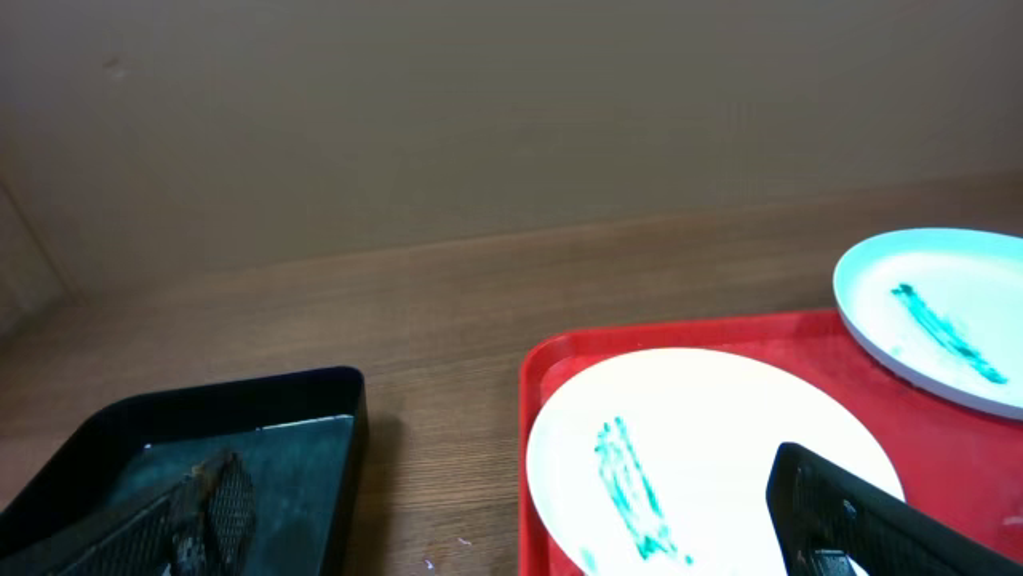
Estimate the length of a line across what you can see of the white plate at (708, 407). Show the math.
Physical size ~ 18.4 cm
Opposite edges: (526, 462), (889, 462)
Apparent size = 889 - 526 = 363 px
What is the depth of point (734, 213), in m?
0.598
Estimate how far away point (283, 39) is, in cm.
50.7
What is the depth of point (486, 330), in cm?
44.6
